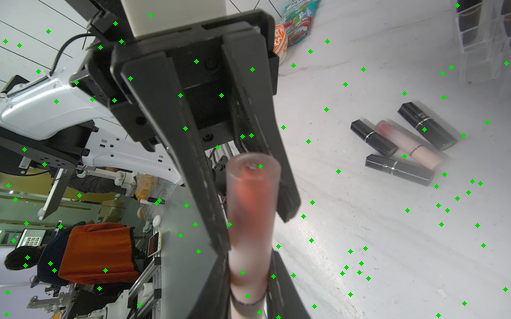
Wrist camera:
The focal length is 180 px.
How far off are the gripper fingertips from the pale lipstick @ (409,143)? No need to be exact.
about 28 cm

